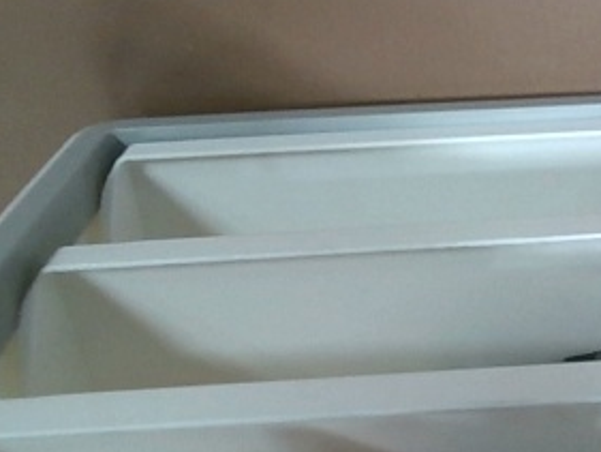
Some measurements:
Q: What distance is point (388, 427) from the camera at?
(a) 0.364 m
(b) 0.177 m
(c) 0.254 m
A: b
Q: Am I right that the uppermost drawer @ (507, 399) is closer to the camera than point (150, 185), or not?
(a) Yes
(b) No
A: a
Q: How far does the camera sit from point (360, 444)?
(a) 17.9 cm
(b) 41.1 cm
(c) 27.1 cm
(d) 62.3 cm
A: a
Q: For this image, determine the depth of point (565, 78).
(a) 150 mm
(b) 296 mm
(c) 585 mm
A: b
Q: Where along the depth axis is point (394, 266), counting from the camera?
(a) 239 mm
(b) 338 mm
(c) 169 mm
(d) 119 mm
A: a
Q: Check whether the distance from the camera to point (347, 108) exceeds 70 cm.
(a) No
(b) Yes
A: a
